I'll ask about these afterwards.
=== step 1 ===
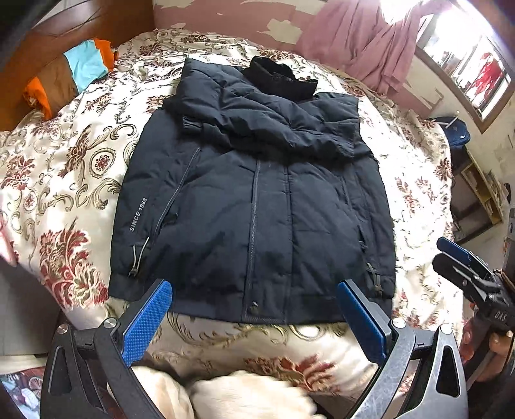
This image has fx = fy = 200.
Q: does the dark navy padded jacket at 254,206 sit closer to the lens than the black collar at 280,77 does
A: yes
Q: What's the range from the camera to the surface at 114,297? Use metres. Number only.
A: 0.226
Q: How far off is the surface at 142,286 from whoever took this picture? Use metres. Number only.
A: 0.228
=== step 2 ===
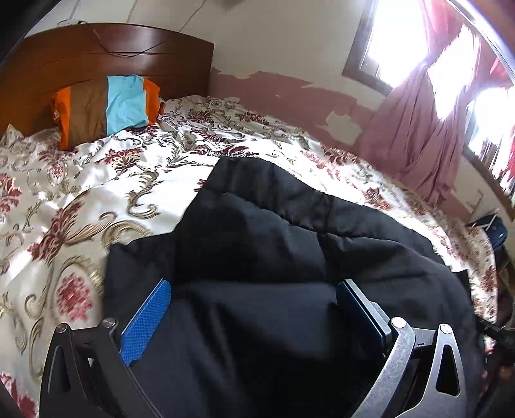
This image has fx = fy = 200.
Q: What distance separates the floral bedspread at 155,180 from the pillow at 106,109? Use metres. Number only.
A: 0.564
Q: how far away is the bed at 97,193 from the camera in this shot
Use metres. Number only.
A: 0.195
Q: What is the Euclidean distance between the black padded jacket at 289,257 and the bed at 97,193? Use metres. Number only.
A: 0.245
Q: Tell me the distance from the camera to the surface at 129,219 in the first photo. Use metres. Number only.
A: 0.251
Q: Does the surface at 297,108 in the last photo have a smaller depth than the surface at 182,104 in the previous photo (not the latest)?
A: no
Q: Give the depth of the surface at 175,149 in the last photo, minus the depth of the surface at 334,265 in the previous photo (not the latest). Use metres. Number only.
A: 0.252
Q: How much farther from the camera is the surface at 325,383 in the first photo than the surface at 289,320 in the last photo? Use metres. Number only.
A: 0.152
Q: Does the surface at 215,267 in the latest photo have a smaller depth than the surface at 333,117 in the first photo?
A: yes
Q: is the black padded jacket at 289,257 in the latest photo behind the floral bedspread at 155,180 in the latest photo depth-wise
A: no
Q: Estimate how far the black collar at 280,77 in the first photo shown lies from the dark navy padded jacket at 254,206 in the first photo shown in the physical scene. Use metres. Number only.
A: 0.437
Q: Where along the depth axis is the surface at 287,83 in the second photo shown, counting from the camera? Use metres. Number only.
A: 0.990
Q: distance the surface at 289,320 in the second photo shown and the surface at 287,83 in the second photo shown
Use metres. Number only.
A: 1.295
